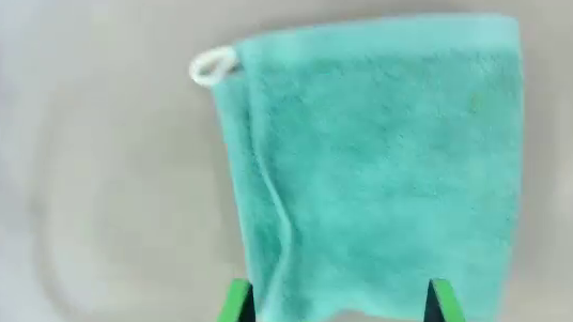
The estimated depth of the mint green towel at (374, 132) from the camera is 20.7cm.
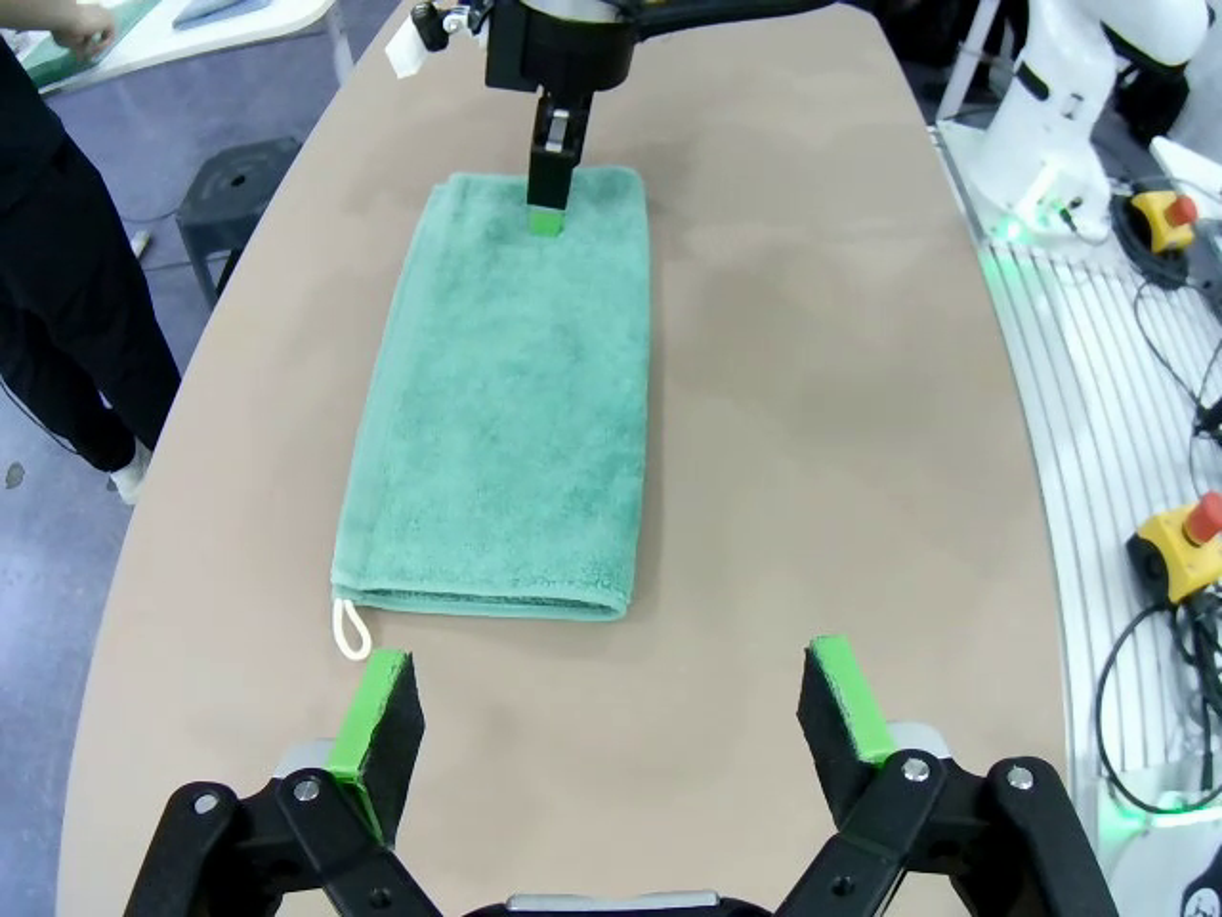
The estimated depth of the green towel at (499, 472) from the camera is 40.2cm.
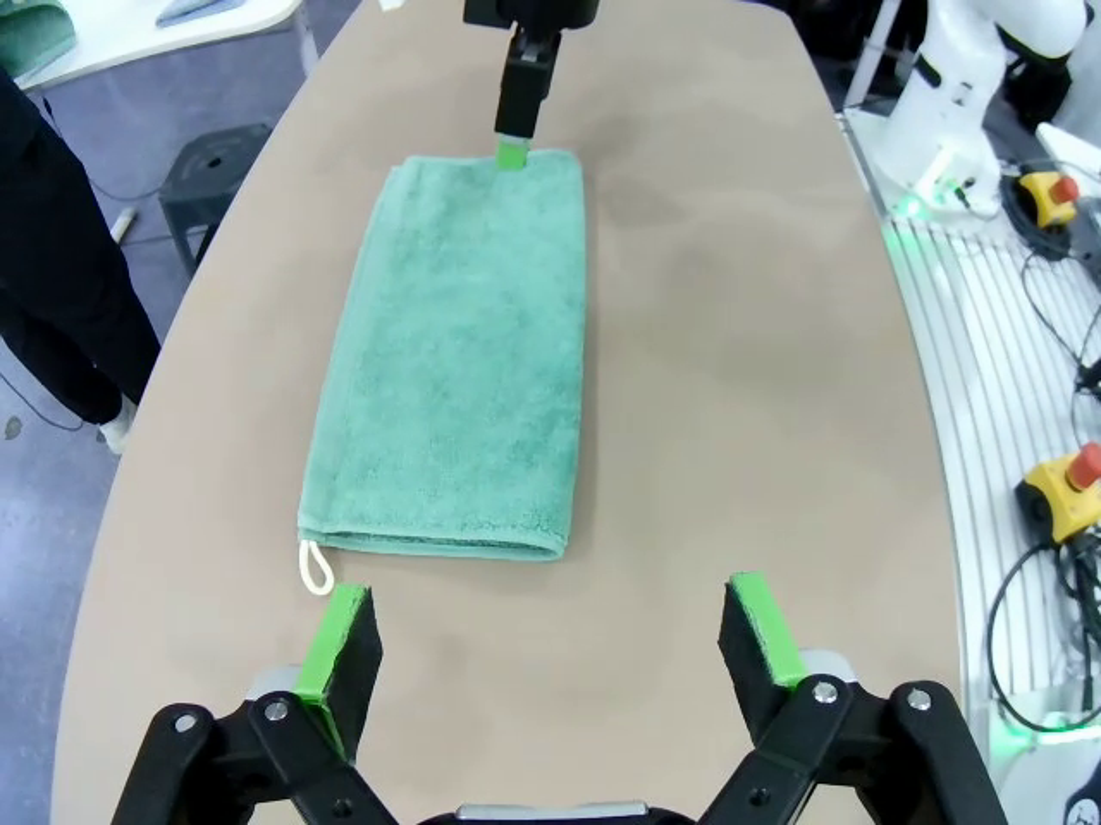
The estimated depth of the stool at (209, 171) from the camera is 123.5cm.
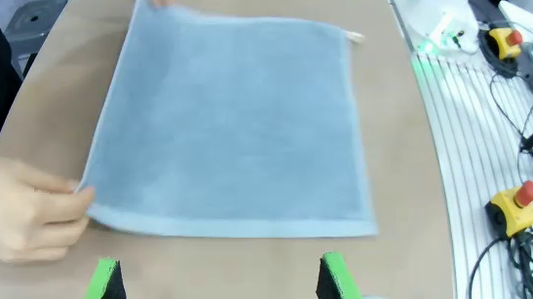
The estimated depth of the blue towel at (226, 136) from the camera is 42.3cm.
